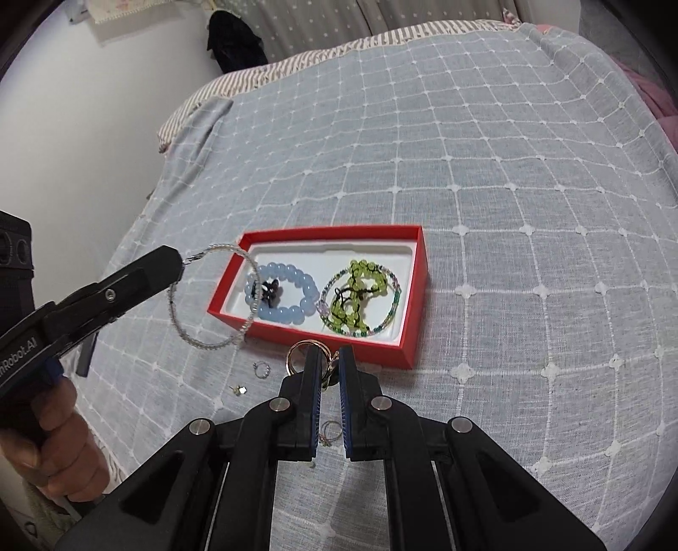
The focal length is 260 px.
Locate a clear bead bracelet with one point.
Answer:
(203,341)

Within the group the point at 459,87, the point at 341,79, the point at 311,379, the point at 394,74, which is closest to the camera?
the point at 311,379

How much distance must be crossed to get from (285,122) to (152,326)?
61.1 cm

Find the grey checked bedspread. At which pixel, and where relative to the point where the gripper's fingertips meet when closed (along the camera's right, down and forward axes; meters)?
(508,212), offset (0.184, -0.114, 0.091)

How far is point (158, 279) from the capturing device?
93 millimetres

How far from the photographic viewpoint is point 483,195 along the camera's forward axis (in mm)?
245

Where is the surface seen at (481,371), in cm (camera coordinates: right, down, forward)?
(10.8, 6.2, 15.8)

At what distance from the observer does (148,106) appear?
119.6 cm

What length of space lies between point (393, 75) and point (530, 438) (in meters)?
0.72

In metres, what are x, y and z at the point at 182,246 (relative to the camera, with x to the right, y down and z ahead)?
(-0.288, -0.075, 0.442)

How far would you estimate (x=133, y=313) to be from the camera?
396mm

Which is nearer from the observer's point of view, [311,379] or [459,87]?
[311,379]

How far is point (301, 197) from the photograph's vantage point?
0.36 meters

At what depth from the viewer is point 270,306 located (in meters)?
0.22

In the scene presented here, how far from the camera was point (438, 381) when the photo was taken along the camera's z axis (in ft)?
0.55

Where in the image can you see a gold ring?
(296, 354)

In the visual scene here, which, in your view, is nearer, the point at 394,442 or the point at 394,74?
the point at 394,442

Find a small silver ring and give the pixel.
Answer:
[261,368]

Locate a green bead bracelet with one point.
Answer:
(359, 296)

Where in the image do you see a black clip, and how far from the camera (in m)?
(267, 292), 0.219 m

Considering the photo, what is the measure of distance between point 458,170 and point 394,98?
1.080 ft

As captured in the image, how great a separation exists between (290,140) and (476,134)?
409 mm

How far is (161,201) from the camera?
620 mm
